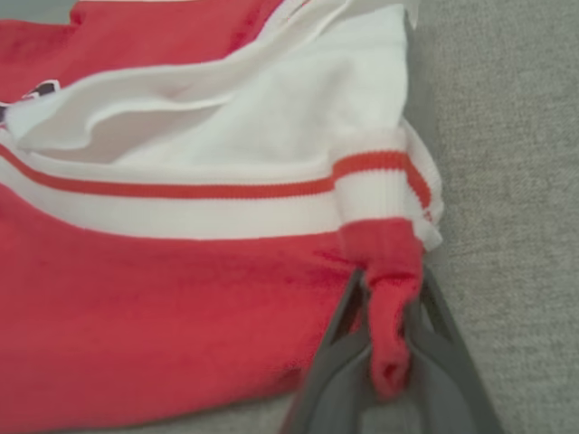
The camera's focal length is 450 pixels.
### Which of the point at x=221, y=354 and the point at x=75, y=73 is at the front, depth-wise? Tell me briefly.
The point at x=221, y=354, by the look of it.

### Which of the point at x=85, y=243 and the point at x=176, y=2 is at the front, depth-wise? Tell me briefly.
The point at x=85, y=243, by the look of it.

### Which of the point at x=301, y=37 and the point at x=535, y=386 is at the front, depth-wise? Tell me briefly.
The point at x=535, y=386, by the look of it.

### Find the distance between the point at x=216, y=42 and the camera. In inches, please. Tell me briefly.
Around 7.4 inches.

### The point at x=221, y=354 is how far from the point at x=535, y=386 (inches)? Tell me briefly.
Looks like 2.7 inches.

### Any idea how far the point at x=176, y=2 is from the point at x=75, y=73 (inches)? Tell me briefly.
Close to 2.3 inches.

